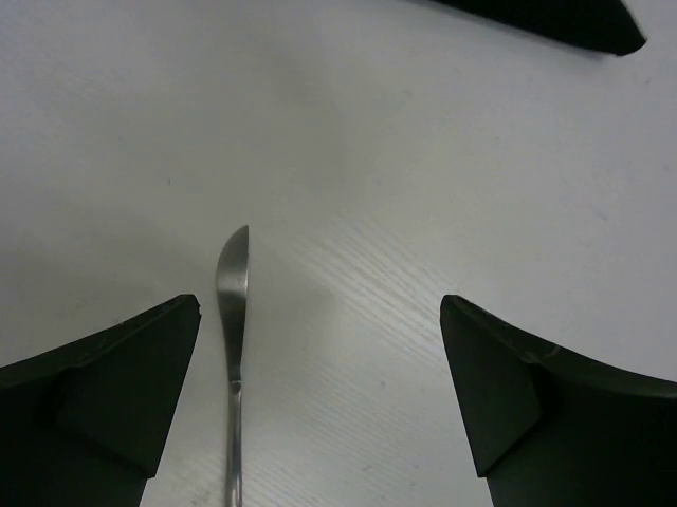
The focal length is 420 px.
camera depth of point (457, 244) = 23.7cm
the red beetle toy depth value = not visible
